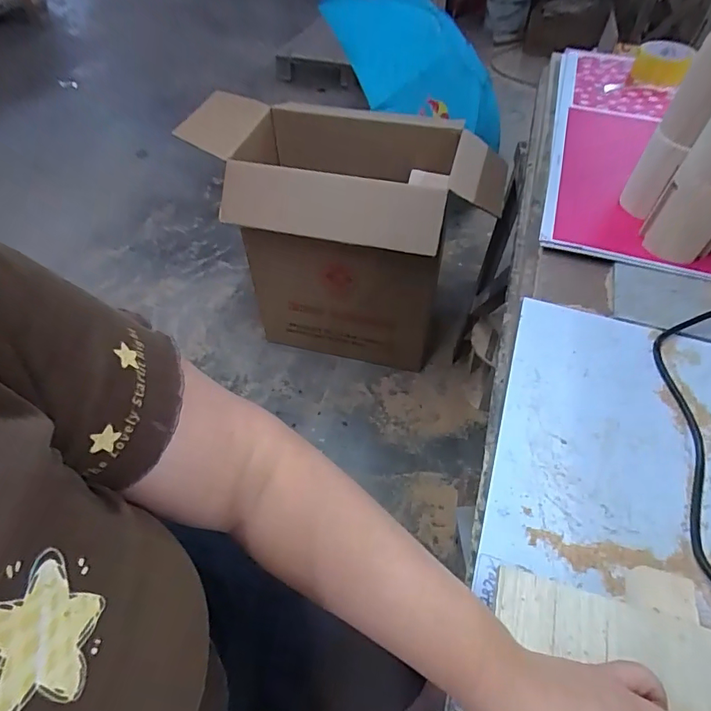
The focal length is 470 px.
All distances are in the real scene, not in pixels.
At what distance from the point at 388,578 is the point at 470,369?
117.9cm

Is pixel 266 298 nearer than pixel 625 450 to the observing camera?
No

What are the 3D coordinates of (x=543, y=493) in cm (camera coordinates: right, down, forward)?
(16.0, 11.8, 39.7)

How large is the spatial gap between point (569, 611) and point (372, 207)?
0.792 meters

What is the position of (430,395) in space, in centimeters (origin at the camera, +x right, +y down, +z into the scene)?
(21.1, 11.3, 131.8)

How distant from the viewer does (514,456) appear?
1.379 ft

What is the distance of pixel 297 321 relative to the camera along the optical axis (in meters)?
1.316

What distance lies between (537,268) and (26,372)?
1.903 ft

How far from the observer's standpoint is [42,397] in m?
0.174

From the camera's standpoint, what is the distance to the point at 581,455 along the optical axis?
0.421 m

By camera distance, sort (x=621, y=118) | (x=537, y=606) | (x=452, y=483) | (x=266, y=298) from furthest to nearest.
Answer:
(x=266, y=298), (x=452, y=483), (x=621, y=118), (x=537, y=606)

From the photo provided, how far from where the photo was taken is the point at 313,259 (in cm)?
104.6

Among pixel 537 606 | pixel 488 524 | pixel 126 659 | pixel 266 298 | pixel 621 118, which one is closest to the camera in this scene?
pixel 126 659

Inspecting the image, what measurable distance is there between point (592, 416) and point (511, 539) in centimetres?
15.6

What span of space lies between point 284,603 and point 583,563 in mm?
262

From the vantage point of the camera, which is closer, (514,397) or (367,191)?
(514,397)

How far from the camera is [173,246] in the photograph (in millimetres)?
1730

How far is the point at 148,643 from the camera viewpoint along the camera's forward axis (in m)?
0.191

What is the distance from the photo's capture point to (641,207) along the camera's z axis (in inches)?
25.44

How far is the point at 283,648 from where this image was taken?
42.0cm

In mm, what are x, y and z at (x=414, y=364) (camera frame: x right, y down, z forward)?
(173, 26, 1363)

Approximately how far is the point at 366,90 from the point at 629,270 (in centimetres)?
120.6
